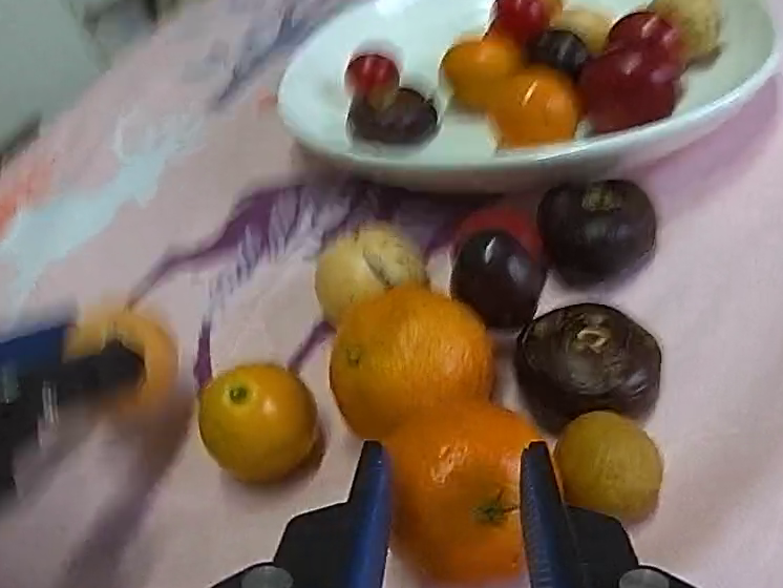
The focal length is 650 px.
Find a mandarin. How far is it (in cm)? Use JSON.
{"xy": [464, 490], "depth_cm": 13.5}
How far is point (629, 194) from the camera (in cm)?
22.2
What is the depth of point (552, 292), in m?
0.224
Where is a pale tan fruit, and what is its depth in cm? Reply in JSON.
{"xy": [609, 465], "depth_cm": 15.0}
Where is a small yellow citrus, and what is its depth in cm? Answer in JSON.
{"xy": [257, 423], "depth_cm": 17.5}
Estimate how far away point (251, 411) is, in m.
0.175
